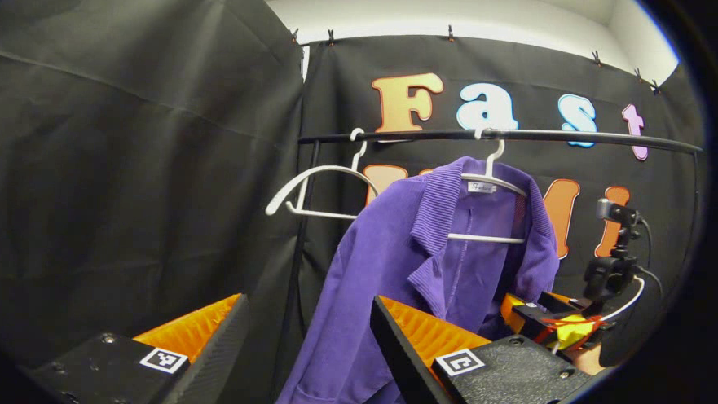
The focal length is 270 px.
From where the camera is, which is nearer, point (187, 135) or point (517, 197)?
point (517, 197)

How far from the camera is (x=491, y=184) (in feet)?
1.201

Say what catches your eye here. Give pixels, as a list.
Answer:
- empty hanger (315, 188)

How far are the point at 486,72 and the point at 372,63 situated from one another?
0.480 m

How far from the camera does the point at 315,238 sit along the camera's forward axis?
902 mm

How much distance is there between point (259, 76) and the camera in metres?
0.724

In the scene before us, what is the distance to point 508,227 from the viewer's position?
0.375m

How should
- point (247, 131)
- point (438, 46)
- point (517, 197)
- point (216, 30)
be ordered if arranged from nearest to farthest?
point (517, 197) < point (216, 30) < point (247, 131) < point (438, 46)

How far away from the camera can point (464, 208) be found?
1.218 feet

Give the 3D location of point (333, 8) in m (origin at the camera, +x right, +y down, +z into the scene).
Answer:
(-0.100, -1.471, 1.296)

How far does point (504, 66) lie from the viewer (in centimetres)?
79.2

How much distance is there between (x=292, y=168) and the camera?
40.14 inches

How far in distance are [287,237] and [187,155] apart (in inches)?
22.63

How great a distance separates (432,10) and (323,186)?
5.151 ft

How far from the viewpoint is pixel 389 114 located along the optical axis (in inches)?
35.74

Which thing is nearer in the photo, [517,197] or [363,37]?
[517,197]

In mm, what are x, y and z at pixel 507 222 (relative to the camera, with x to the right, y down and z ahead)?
(243, 43, 376)

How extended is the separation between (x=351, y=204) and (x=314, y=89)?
0.586 metres
